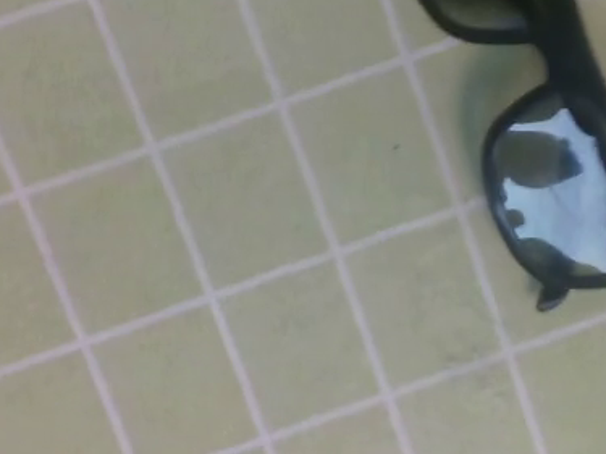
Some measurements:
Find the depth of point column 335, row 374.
11.8in
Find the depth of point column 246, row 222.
11.4in
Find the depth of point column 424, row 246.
11.6in
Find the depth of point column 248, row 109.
11.3in
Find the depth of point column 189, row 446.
11.9in
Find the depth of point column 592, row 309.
11.9in
